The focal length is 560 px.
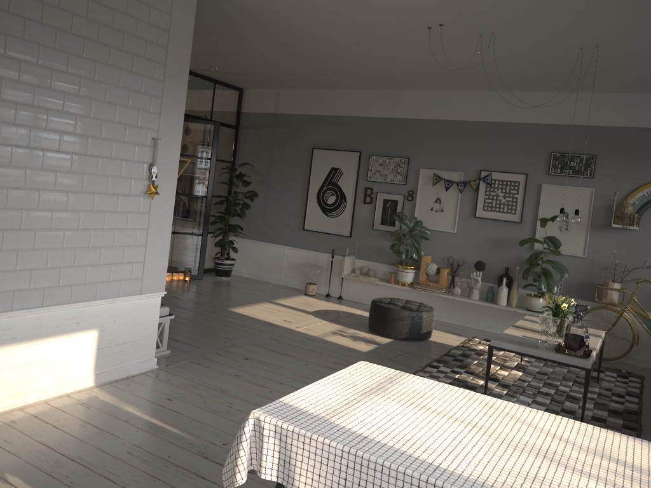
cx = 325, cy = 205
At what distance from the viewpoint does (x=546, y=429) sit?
75.9 inches

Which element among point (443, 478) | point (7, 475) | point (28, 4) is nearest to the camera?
point (443, 478)

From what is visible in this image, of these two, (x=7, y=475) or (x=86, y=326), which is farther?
(x=86, y=326)

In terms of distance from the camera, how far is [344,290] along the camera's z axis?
8.08 metres

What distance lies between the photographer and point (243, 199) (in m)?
8.53

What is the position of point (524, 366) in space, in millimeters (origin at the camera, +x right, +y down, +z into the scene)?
(1949, 1578, 5519)

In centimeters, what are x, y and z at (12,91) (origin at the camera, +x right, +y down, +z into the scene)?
(-175, -64, 314)

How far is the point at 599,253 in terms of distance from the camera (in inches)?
254

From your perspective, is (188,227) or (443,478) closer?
(443,478)

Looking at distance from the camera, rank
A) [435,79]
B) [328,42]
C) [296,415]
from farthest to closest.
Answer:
[435,79], [328,42], [296,415]

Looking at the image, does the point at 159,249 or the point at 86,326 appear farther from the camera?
the point at 159,249

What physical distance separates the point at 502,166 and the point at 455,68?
5.07 feet

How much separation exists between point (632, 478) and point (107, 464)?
2394 mm

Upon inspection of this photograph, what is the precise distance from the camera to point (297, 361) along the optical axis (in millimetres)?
4911

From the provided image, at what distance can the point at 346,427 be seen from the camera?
175 centimetres

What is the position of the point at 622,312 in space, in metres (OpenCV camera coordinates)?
(3.22, 1.16, 6.10)

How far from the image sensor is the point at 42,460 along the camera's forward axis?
2.83 m

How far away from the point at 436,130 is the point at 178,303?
3.94 m

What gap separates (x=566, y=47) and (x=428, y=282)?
333 centimetres

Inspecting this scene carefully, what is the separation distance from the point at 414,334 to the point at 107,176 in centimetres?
367

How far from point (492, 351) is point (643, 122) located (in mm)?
3607

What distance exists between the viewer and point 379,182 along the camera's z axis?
7832 mm

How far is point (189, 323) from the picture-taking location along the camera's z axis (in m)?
5.74
